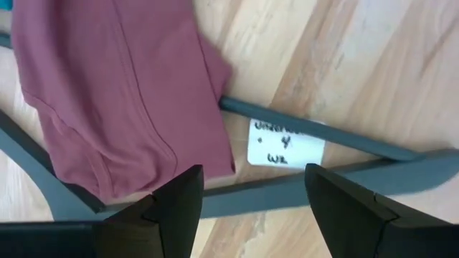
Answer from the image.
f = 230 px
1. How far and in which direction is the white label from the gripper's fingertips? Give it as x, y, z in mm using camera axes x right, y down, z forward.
(26, -7, 54)
